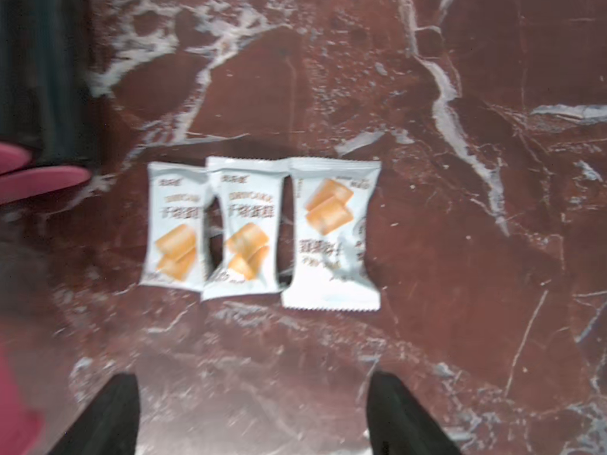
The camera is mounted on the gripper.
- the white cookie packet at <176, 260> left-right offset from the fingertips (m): left by 0.049
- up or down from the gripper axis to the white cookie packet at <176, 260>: down
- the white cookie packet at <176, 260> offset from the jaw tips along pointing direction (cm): 13.7
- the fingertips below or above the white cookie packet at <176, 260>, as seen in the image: below
